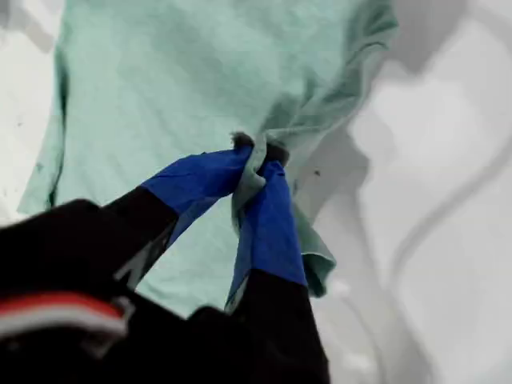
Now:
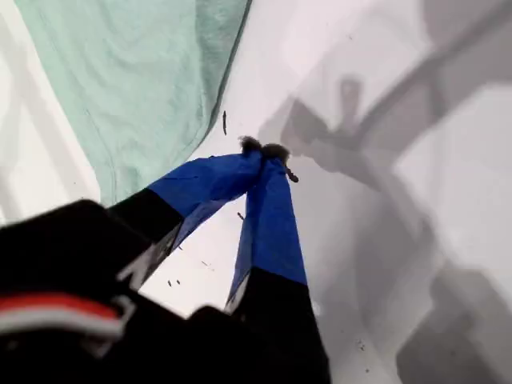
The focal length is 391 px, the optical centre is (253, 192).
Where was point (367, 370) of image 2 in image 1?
out of view
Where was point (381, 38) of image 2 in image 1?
[364, 303]
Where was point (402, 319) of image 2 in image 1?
out of view
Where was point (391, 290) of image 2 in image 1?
out of view
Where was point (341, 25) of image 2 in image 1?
[340, 292]
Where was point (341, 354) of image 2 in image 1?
out of view
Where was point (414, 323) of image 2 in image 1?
out of view
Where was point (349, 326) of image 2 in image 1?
out of view
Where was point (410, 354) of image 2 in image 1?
out of view
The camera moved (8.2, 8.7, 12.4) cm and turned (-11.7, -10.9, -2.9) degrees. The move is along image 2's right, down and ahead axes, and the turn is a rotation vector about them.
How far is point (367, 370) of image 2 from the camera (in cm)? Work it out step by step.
In image 1: out of view, so can't triangulate
Depth by eye ~ 18.0 cm
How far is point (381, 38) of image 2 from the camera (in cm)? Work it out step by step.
In image 1: (364, 303)
Lens distortion: small
Without the rotation = (364, 303) rotated by (11.7, 10.9, 2.9) degrees = (440, 233)
Disparity in y = 233 - 38 = 195 px
Pixels from centre = 233 - 192 = 41 px
Depth = (focal length * move down - pixels from centre * move ahead) / disparity = (391 * 8.7 - 41 * 12.4) / 195 = (3401.7 - 508.4) / 195 = 2893.3 / 195 = 14.8 cm
